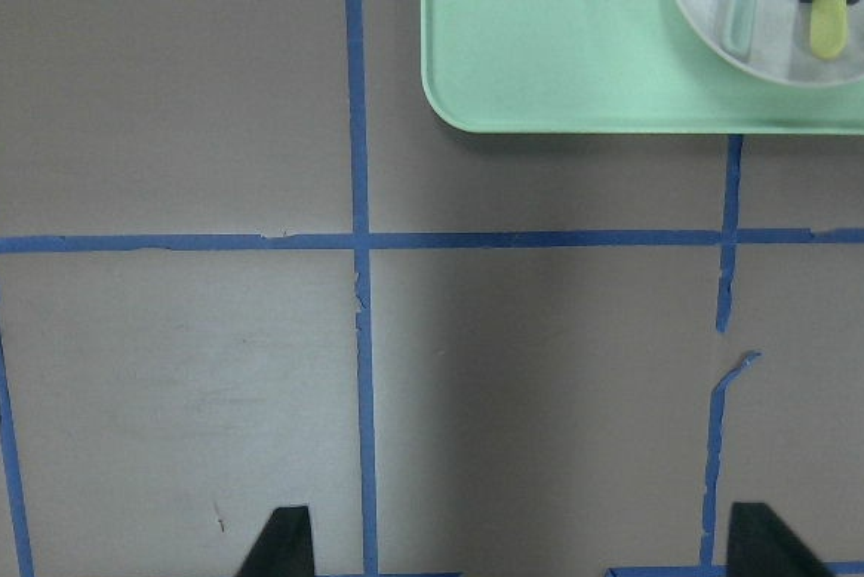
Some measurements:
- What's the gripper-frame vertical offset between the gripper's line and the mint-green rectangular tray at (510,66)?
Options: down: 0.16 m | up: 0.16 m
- up: 0.16 m
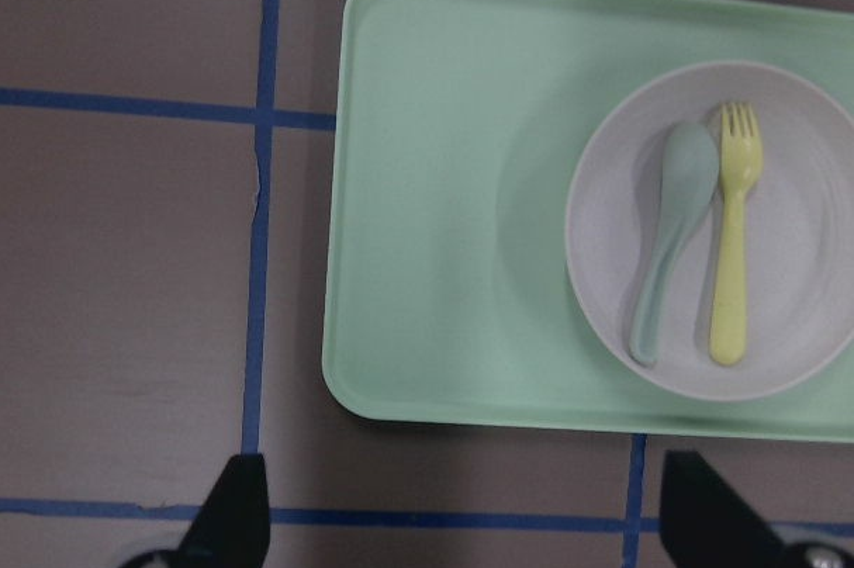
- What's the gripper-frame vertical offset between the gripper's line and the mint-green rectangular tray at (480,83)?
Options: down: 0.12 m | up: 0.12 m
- up: 0.12 m
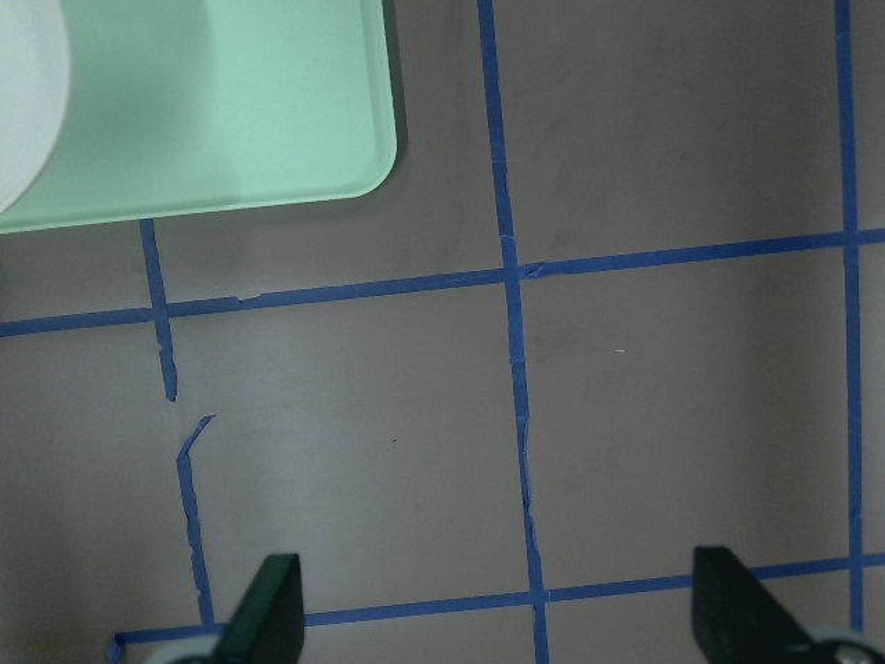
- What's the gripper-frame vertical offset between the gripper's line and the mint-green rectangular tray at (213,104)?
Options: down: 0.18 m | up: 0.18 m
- up: 0.18 m
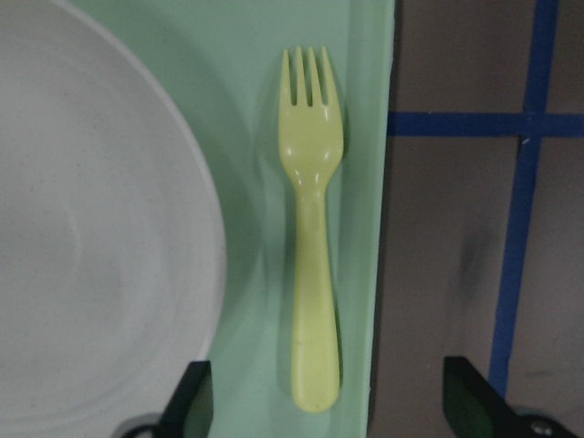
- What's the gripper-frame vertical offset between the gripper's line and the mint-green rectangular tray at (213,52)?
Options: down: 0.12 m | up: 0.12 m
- up: 0.12 m
